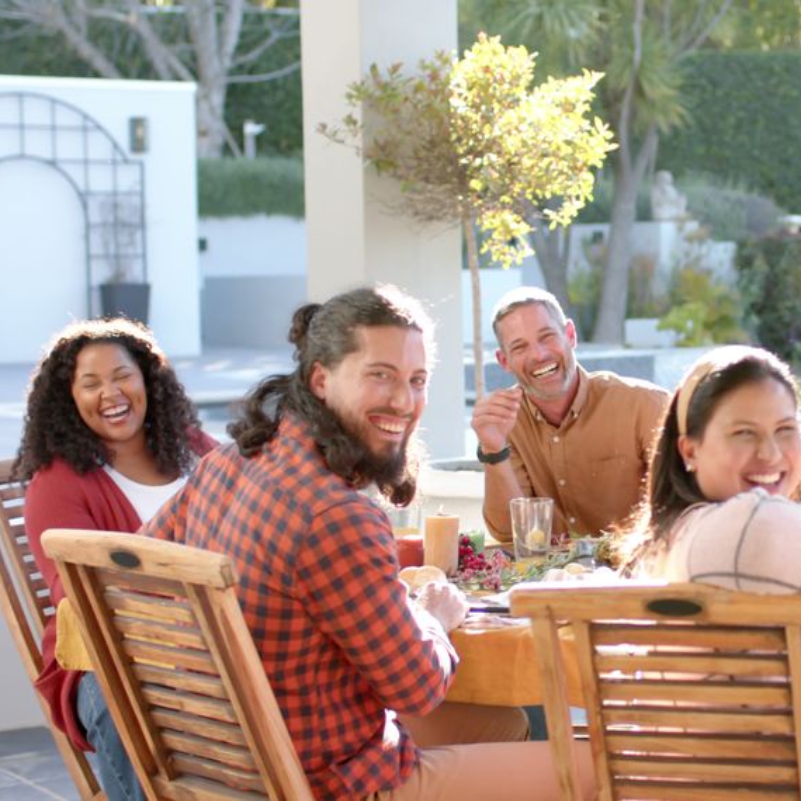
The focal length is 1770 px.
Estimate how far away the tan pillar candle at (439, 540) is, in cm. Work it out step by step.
Endpoints: (446, 514), (444, 575)
Actual size ≈ 11.7 cm
Apparent size = √((446 - 444)² + (575 - 514)²) = 61 px
Distance from the camera = focal length · actual size / apparent size = 1770 · 11.7 / 61 = 339.5 cm
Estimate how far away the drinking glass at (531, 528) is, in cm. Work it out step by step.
Endpoints: (530, 497), (530, 558)
Actual size ≈ 12.4 cm
Apparent size = 558 - 497 = 61 px
Distance from the camera = focal length · actual size / apparent size = 1770 · 12.4 / 61 = 359.8 cm
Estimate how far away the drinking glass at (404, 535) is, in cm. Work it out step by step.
Endpoints: (402, 507), (408, 567)
Actual size ≈ 11.9 cm
Apparent size = √((408 - 402)² + (567 - 507)²) = 60 px
Distance from the camera = focal length · actual size / apparent size = 1770 · 11.9 / 60 = 351.1 cm
